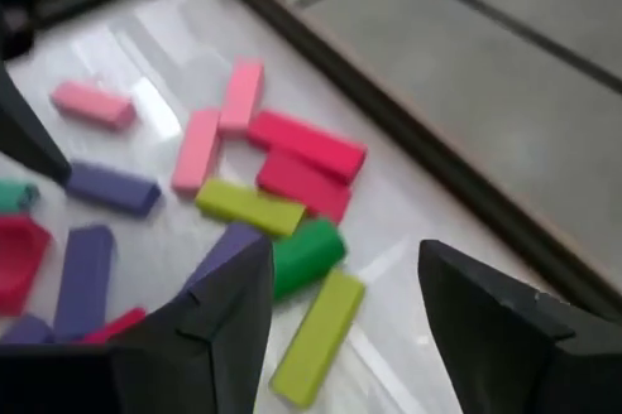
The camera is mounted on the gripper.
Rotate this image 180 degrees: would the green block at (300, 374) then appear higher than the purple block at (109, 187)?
yes
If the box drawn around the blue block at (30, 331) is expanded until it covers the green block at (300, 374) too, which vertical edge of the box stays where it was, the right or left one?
left
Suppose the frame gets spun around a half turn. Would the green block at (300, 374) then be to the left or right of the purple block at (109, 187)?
left
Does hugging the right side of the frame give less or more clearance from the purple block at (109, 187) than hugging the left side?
more
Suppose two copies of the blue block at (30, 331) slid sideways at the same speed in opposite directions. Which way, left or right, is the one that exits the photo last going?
right
